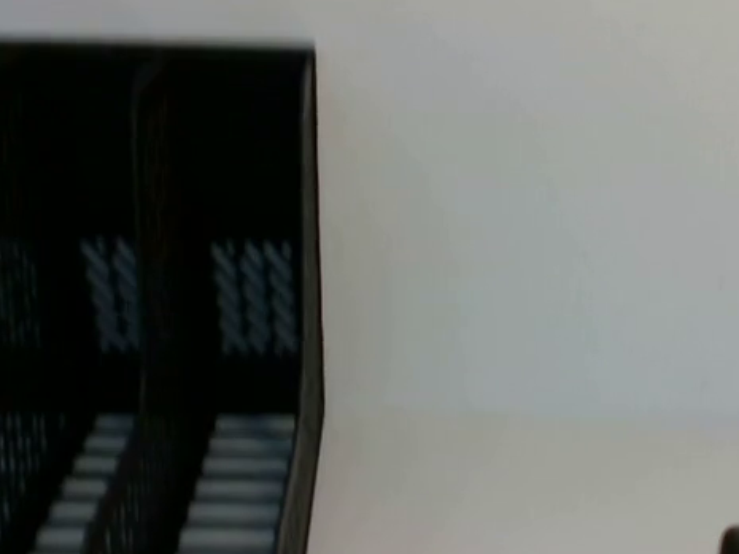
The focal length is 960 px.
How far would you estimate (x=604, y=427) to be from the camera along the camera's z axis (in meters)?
0.612

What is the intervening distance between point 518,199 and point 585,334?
0.346ft

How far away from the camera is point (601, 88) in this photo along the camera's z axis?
1.875 ft

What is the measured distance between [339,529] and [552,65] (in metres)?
0.293

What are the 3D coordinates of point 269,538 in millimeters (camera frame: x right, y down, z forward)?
(-55, 144, 523)

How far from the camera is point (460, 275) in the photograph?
625 mm

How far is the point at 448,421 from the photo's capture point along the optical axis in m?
0.615

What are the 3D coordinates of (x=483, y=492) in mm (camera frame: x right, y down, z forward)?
(67, 126, 554)

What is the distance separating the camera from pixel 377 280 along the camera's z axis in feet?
2.070

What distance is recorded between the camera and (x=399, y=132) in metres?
0.591

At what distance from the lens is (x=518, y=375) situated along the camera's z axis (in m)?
0.651

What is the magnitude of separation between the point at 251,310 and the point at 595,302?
222 millimetres

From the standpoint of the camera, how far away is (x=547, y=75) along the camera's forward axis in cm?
57.2

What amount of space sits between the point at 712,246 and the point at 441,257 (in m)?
0.171

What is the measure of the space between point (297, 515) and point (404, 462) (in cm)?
11.2

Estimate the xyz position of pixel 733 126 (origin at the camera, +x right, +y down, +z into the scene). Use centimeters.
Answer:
(21.5, -8.9, 57.3)

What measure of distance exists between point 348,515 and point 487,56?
0.277 metres

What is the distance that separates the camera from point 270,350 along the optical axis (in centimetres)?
61.0
